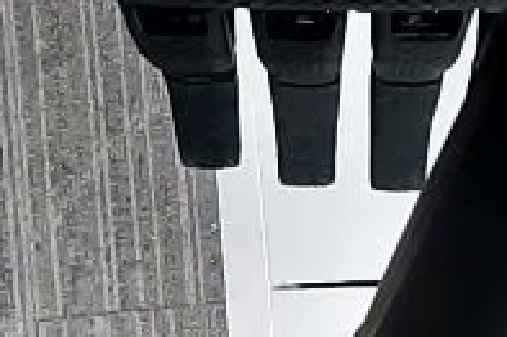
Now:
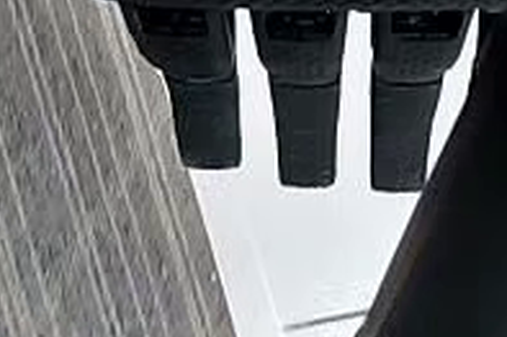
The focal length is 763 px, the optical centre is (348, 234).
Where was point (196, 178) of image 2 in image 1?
hidden
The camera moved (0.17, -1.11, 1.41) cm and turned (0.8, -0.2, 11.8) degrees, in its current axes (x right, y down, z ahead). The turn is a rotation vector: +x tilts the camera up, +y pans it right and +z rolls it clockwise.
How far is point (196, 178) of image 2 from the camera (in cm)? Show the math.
Match in image 1: hidden, so can't triangulate
Estimated depth ≈ 63.8 cm
